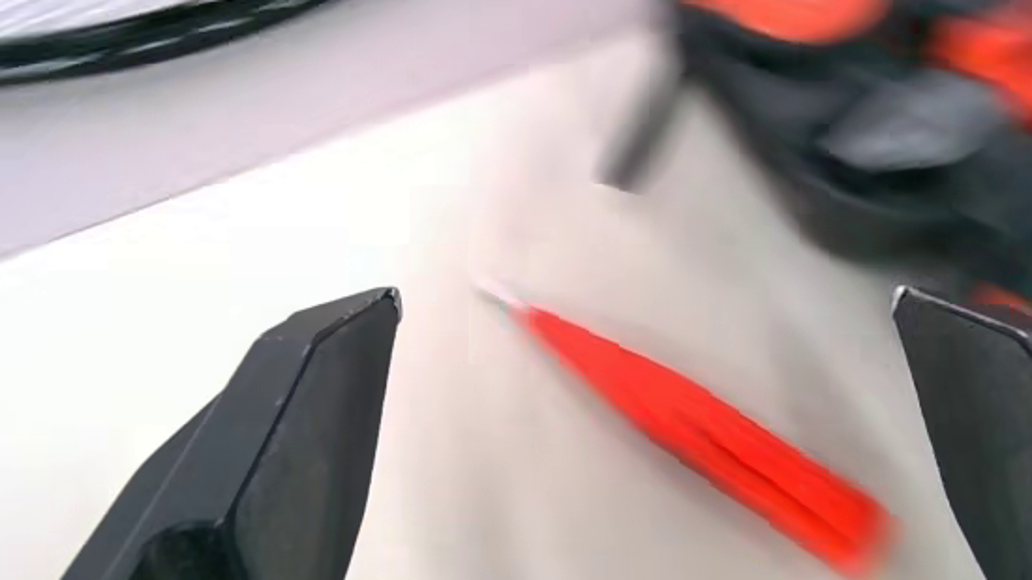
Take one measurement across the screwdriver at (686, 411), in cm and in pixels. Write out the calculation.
Physical size ≈ 1.8 cm
Edge pixels: (662, 447), (702, 388)
Size in pixels = √((702 - 662)² + (447 - 388)²) = 71 px
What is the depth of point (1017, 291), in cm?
16.9
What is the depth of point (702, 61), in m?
0.23
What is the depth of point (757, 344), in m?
0.20
